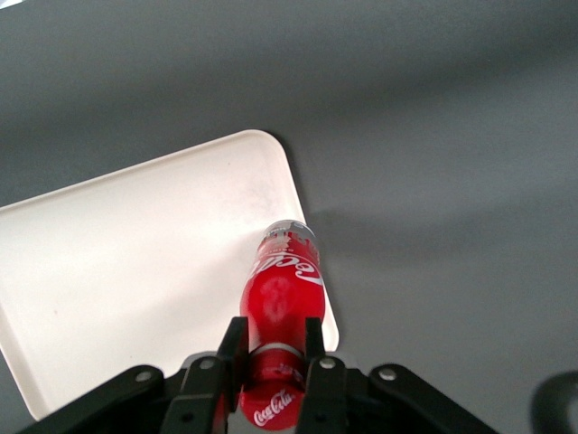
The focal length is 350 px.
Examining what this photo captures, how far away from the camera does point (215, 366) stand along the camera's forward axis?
0.108 meters

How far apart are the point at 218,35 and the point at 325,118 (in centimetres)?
13.4

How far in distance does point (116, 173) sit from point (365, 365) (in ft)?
1.141

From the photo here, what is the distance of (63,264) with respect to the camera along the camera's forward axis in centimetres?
38.3

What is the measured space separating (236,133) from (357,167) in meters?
0.129

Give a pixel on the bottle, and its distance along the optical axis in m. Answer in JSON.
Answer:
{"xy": [281, 289], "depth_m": 0.188}

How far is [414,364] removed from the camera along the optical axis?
39.9 centimetres

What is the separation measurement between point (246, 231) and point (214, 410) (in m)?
0.286

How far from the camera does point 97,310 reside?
1.286 ft

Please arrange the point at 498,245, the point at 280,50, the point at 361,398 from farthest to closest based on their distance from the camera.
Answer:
the point at 498,245 → the point at 280,50 → the point at 361,398

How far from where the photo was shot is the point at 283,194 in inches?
14.40

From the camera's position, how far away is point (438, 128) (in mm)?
353

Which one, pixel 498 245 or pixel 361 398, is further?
pixel 498 245

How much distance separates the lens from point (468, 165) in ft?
1.178

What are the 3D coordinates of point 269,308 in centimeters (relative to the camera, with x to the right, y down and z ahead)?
(-1.2, 4.7, 17.9)

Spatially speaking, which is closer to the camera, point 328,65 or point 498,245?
point 328,65

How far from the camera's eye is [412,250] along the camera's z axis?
14.78 inches

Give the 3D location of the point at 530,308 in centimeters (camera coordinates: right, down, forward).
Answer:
(26.5, 10.2, 38.5)
